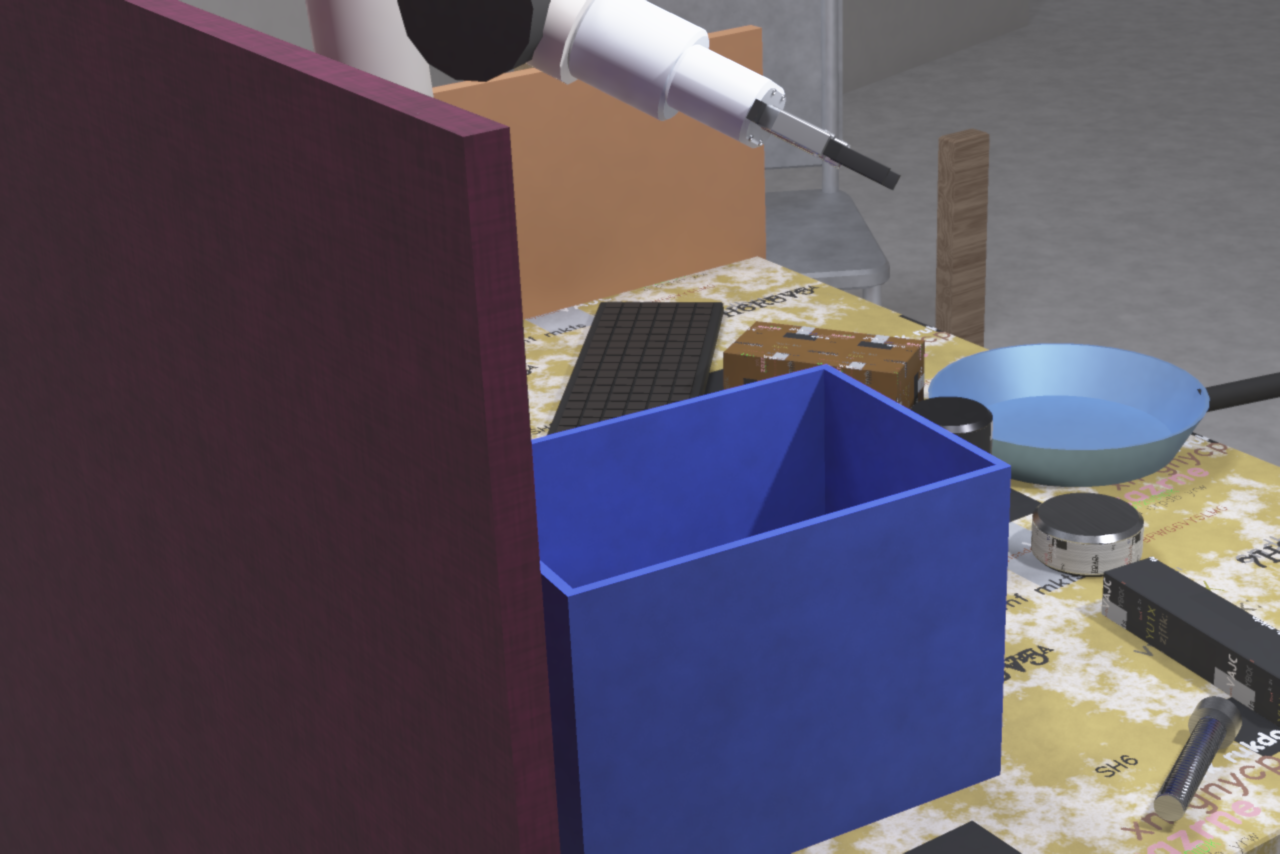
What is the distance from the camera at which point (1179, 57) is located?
592.3cm

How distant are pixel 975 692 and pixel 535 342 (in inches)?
34.77

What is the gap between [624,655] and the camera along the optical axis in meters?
1.13

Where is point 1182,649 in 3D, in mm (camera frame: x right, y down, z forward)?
(380, 156, 1419)

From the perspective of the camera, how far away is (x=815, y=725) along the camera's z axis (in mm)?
1214

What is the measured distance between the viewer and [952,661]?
1253mm

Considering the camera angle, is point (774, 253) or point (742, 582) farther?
point (774, 253)

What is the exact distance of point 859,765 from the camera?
1.24 meters

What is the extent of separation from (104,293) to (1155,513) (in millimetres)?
882

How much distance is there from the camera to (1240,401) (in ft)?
5.76

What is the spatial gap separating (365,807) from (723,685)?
0.24 meters

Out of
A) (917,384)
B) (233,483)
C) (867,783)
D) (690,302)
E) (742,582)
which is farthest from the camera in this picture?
(690,302)

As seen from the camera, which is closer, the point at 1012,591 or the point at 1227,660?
the point at 1227,660

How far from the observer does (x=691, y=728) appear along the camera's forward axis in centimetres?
116.7

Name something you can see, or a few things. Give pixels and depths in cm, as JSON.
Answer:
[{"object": "bolt", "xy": [1197, 754], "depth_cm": 127.8}]

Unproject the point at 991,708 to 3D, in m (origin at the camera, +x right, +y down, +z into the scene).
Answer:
(0.223, 0.178, 1.284)

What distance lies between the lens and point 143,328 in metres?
1.12

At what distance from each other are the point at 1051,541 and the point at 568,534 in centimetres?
42.9
